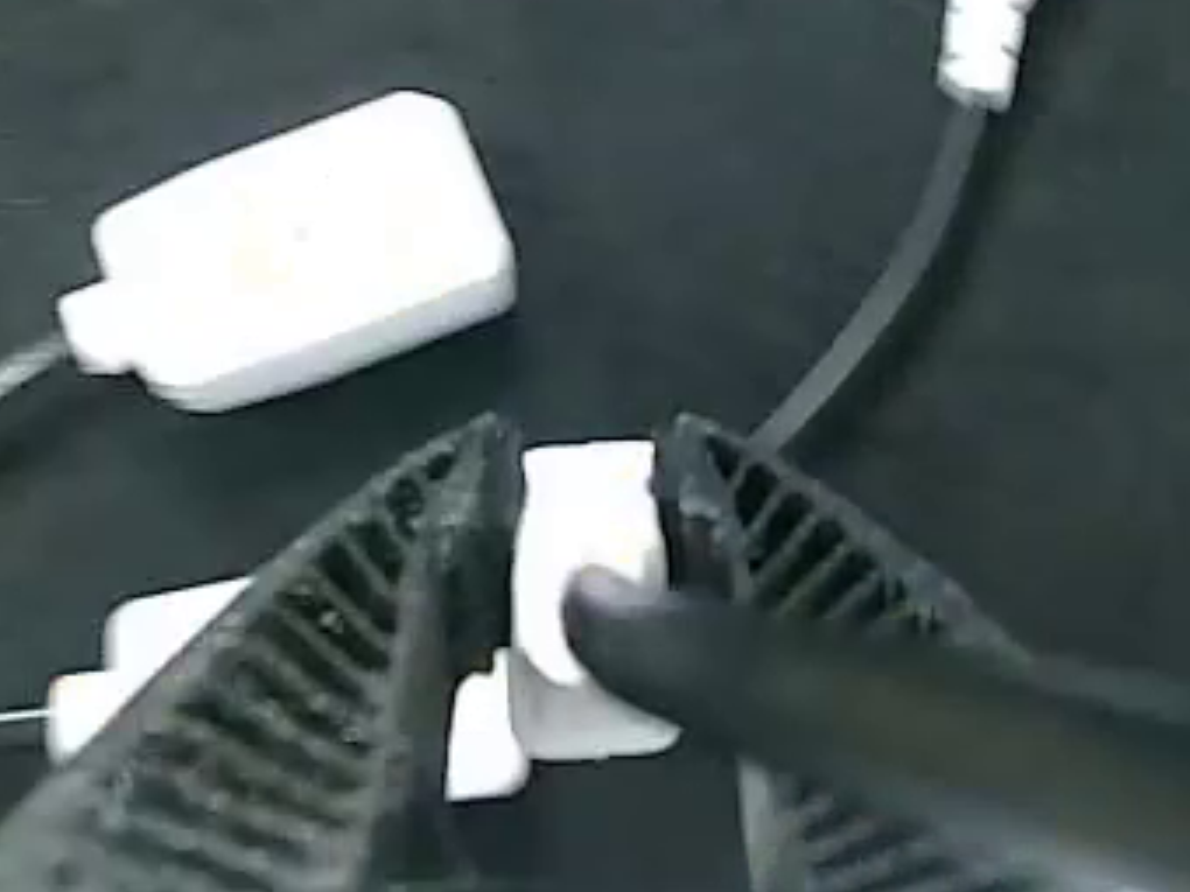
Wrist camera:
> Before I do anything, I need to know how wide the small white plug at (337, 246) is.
It measures about 3.4 cm.
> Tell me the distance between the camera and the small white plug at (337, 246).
Depth: 21.5 cm.
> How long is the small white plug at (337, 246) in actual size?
6.0 cm, roughly.
